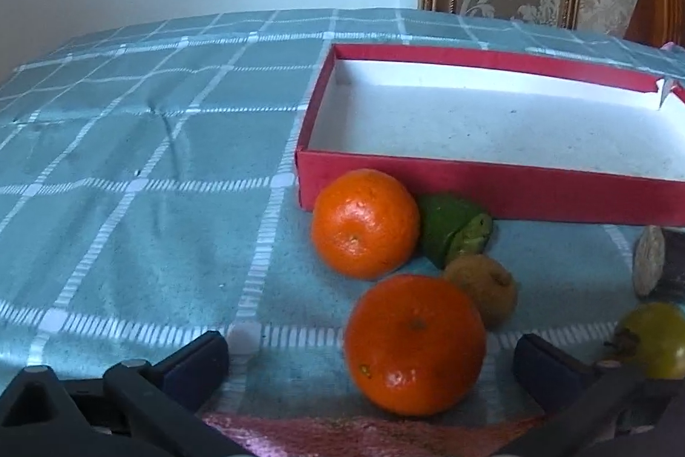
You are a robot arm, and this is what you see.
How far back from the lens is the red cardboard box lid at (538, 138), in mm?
The depth is 292 millimetres.
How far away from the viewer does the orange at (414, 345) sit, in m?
0.123 metres.
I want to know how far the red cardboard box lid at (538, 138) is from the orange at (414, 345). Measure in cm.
Around 21.8 centimetres.
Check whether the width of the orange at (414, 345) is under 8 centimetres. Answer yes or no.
yes
